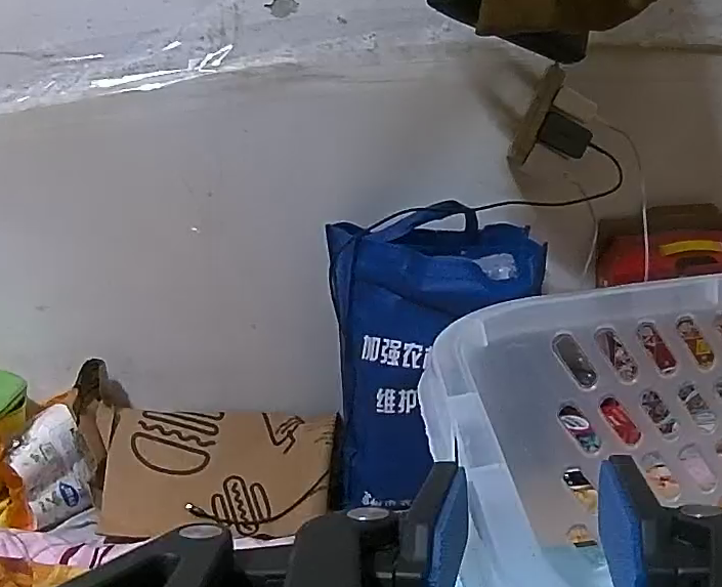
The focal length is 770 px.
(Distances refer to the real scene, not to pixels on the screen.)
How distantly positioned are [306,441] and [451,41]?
549mm

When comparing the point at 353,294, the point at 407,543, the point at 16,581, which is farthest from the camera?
the point at 353,294

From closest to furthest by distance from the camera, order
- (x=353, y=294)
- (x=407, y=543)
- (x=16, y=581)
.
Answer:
(x=407, y=543)
(x=16, y=581)
(x=353, y=294)

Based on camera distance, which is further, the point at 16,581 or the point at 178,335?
the point at 178,335

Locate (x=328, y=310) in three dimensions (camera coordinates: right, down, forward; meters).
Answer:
(-0.044, 0.023, 1.015)

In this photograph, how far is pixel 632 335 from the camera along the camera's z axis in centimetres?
24.9

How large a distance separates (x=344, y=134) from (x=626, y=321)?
749mm

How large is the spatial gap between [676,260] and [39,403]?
929mm

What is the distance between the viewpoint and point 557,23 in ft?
2.438

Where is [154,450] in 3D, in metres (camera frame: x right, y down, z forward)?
(-0.282, 0.204, 0.980)

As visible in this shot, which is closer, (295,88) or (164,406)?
(295,88)

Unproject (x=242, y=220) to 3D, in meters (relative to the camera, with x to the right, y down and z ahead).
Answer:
(-0.156, -0.093, 0.977)

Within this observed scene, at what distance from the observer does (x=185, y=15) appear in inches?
35.76

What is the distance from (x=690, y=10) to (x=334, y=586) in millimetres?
1072

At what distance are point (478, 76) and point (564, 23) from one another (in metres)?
0.217

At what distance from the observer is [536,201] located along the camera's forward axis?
1.000 metres

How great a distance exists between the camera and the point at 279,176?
3.169 ft

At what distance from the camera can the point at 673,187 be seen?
1.018 meters

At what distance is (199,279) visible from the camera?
99.4 centimetres

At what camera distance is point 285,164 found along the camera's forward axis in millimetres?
963

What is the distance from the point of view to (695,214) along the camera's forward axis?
40.57 inches

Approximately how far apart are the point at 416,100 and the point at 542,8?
0.257 metres
